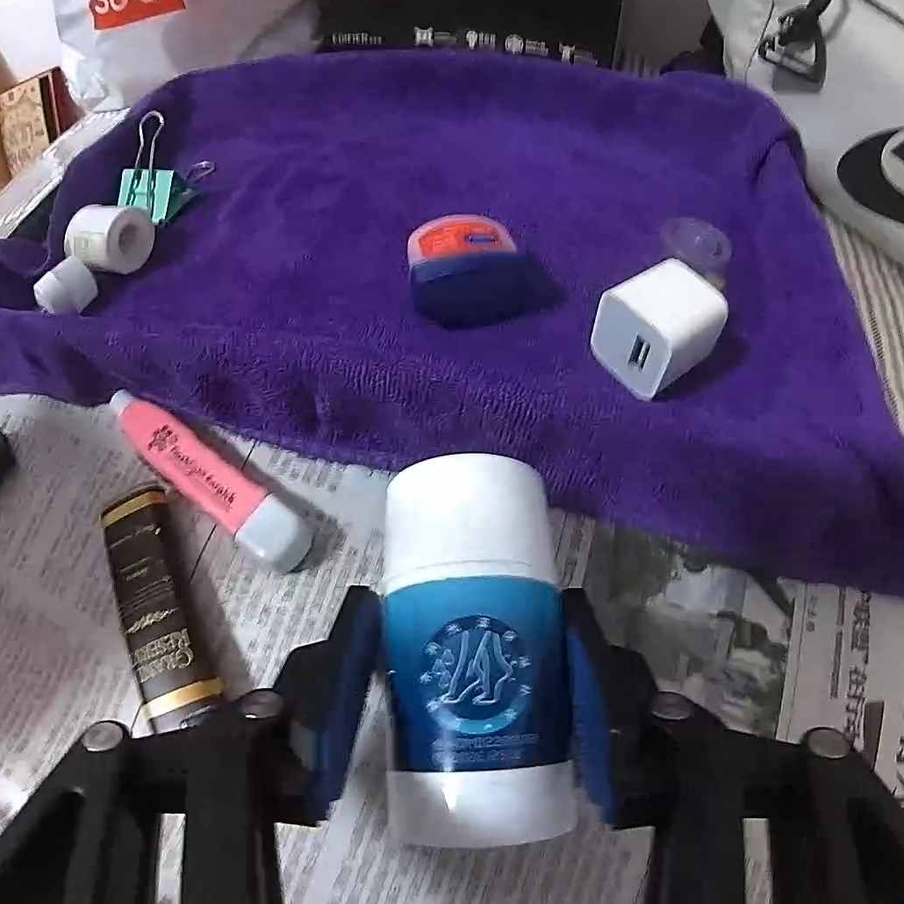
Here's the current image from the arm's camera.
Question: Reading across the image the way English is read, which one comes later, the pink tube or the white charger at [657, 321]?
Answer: the white charger

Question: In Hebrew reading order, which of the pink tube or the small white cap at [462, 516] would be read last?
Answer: the pink tube

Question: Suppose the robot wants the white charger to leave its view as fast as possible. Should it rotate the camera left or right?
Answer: left

